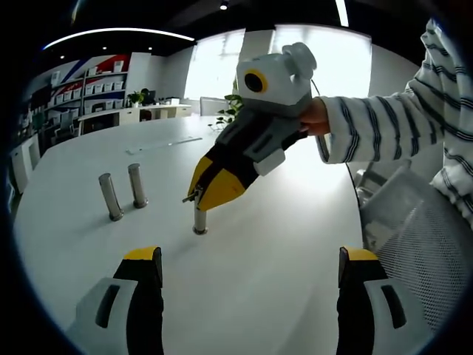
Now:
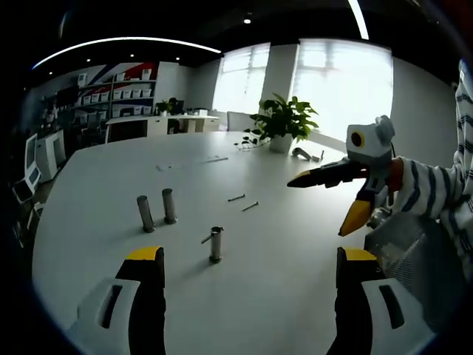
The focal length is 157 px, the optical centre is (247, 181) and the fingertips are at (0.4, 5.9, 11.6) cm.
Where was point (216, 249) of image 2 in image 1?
[201, 221]
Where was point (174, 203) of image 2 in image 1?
[143, 181]
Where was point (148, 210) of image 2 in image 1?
[113, 191]
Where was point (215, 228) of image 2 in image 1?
[190, 198]
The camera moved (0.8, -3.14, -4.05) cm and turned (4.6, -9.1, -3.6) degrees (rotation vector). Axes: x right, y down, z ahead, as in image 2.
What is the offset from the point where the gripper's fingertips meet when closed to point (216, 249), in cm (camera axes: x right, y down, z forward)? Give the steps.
Match in image 1: (201, 221)
Lens distortion: too large to triangulate
Estimated depth: about 19.7 cm
Right of the camera: about -4.1 cm
Down from the camera: about 9.3 cm
From the fingertips = (right, down, depth) - fingertips = (-4.1, 9.3, 19.7) - (0.4, 5.9, 11.6) = (-4.5, 3.4, 8.1) cm
Between the fingers? no
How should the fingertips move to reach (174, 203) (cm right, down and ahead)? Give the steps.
Match in image 1: (143, 181)
Lens distortion: too large to triangulate
Estimated depth: about 31.8 cm
Right of the camera: about -16.0 cm
Down from the camera: about 4.8 cm
From the fingertips = (right, down, depth) - fingertips = (-16.0, 4.8, 31.8) - (0.4, 5.9, 11.6) = (-16.4, -1.1, 20.2) cm
Between the fingers? no
